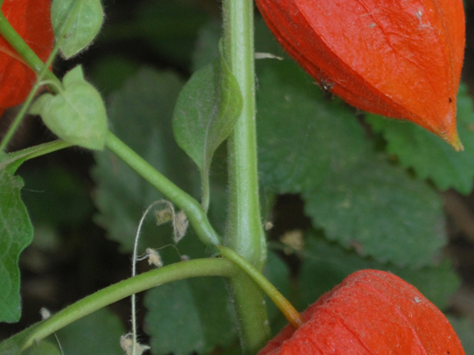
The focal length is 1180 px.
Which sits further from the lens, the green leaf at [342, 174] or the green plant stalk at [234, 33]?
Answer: The green leaf.
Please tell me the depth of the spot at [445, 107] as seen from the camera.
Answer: Approximately 8.6 inches.
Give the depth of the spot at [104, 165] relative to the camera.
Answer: Close to 12.1 inches.
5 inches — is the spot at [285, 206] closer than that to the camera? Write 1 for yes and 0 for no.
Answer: 0
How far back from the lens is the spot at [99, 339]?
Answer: Looks like 11.7 inches.
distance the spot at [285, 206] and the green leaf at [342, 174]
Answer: Looks like 2.0 inches.
